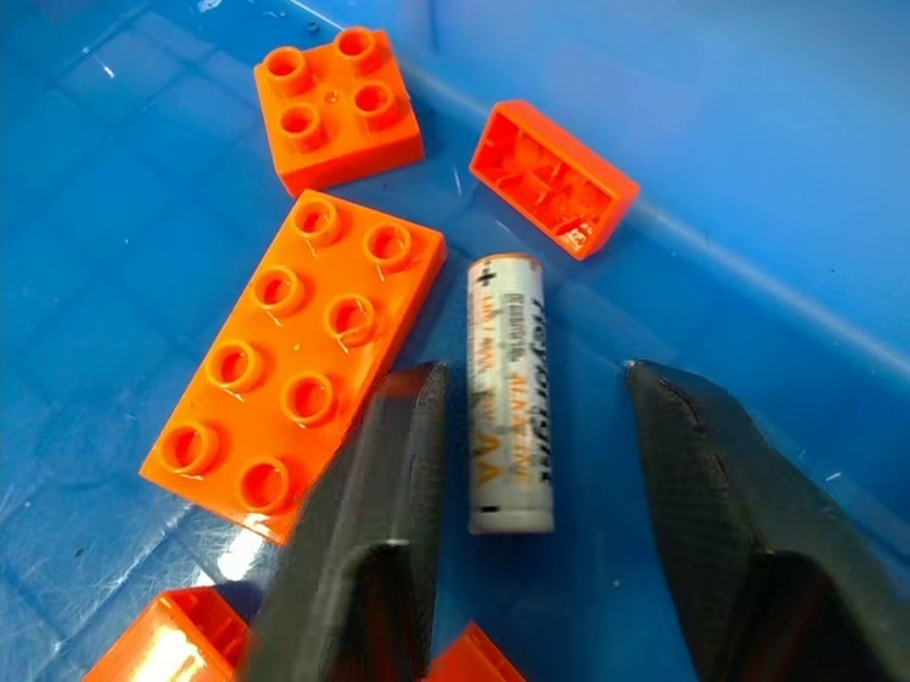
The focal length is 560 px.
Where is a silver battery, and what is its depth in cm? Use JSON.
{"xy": [506, 320], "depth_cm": 10.1}
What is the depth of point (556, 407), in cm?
10.6
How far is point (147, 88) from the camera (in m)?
0.14
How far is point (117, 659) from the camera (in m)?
0.08
